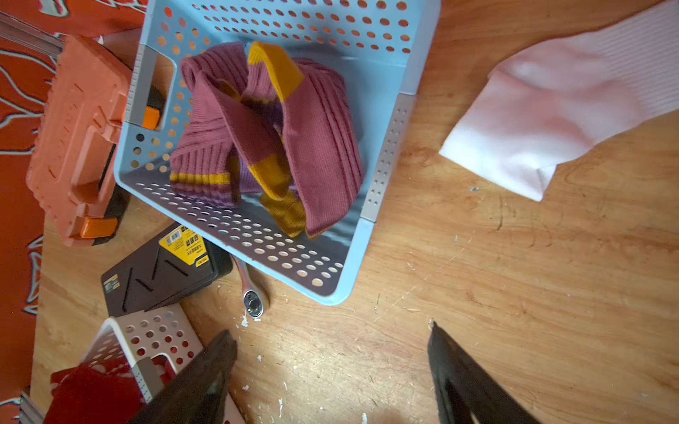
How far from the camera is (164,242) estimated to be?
32.5 cm

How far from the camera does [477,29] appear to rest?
21.1 centimetres

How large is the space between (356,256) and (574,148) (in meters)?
0.16

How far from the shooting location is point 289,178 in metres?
0.23

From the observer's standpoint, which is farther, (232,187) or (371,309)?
(232,187)

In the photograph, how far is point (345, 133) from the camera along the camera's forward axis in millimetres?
207

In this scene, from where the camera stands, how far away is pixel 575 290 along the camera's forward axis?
183 millimetres

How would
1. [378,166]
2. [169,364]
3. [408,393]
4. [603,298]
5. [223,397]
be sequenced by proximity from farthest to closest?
[169,364] → [408,393] → [603,298] → [378,166] → [223,397]

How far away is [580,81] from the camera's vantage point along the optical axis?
0.573ft

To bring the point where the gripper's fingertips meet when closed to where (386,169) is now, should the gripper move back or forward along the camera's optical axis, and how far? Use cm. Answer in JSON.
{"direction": "forward", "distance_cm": 6.0}

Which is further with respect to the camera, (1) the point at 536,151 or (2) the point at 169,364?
(2) the point at 169,364

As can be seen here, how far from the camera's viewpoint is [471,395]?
6.8cm

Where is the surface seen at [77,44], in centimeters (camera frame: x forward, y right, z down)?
(35.9, -38.6, -22.9)

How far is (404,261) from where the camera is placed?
0.759 feet

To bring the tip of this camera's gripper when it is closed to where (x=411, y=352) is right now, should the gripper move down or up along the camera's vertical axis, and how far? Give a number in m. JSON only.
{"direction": "down", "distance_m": 0.079}

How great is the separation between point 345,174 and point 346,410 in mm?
231

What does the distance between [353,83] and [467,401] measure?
25.2 cm

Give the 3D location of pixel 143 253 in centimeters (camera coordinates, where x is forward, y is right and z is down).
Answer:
(34.6, -27.5, 6.4)

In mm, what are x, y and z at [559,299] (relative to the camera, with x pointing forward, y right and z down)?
(187, 179, 68)

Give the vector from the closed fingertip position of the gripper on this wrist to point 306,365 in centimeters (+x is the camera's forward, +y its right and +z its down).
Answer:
(17.4, -2.9, 11.7)

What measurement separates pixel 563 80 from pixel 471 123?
0.239ft

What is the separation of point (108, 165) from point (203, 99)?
272 millimetres

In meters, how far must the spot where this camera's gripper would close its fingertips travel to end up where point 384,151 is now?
0.11

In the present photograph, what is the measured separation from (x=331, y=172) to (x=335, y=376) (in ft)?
0.67

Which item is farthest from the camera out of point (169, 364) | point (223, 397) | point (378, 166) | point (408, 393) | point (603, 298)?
point (169, 364)

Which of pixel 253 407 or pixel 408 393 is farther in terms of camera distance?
pixel 253 407

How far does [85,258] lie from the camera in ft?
1.48
